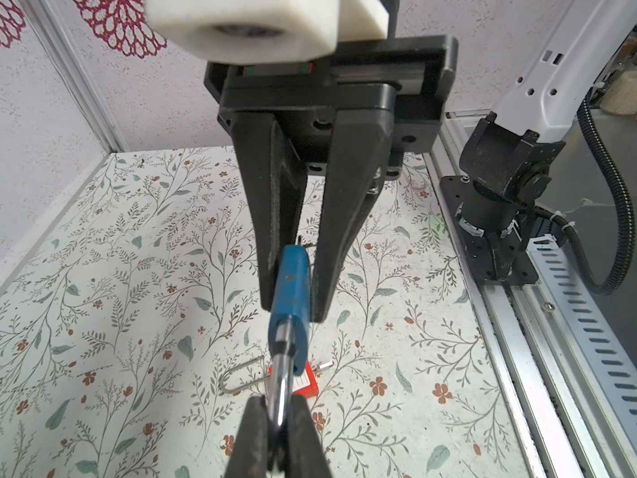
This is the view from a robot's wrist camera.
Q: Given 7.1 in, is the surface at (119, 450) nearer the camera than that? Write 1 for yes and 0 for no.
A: 0
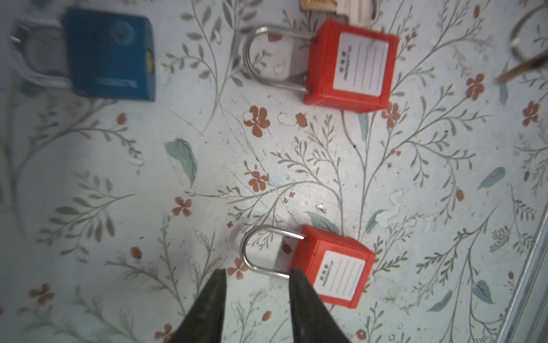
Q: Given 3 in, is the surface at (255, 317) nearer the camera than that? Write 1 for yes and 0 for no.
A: 0
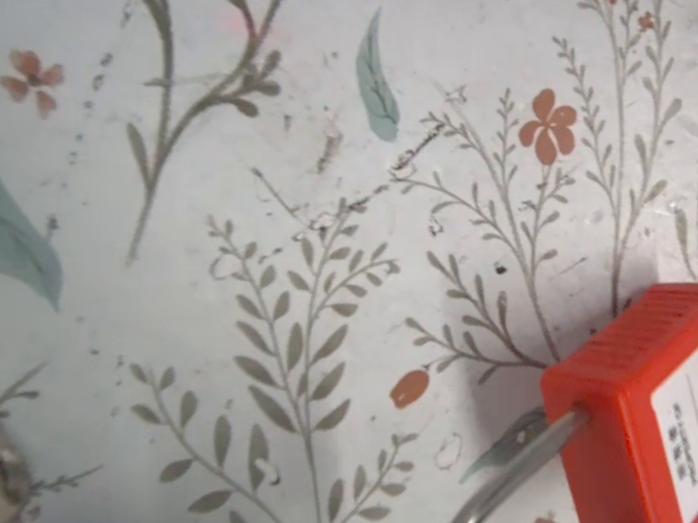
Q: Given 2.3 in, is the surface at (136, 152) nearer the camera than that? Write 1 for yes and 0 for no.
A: 0
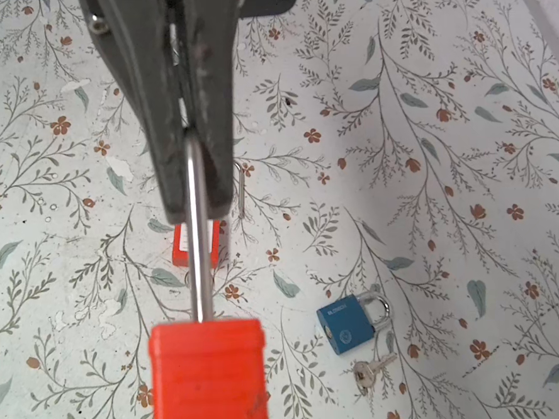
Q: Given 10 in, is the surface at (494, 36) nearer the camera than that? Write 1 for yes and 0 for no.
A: 0
